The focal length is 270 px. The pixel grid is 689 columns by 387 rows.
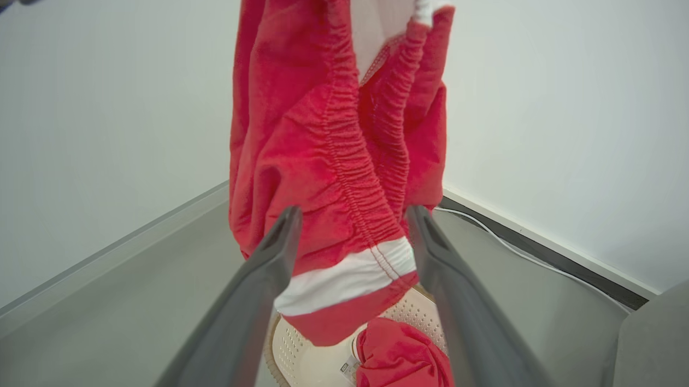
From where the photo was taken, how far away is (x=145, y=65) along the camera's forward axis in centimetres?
40.0

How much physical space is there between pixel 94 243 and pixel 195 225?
0.549 feet

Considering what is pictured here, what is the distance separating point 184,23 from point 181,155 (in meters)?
0.220

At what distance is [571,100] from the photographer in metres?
0.424

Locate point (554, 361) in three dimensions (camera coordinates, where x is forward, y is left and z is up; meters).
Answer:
(0.459, -0.369, -0.296)

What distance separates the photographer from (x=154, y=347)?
1.232ft

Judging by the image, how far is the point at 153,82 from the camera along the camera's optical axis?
417 millimetres

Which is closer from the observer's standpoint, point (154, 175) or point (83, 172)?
point (83, 172)

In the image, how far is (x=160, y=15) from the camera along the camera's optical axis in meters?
0.388

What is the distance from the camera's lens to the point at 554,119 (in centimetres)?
45.2

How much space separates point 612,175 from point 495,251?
0.279 m

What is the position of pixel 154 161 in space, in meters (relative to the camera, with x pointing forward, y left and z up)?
(0.468, 0.331, 0.057)

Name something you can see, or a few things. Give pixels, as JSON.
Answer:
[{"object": "basket", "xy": [301, 351]}]

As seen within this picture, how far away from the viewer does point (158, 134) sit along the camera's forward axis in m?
0.453

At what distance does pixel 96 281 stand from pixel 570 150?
2.763 ft

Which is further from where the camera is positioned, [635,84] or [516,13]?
[516,13]

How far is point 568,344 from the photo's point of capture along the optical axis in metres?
0.480

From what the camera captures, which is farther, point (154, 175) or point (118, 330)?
point (154, 175)
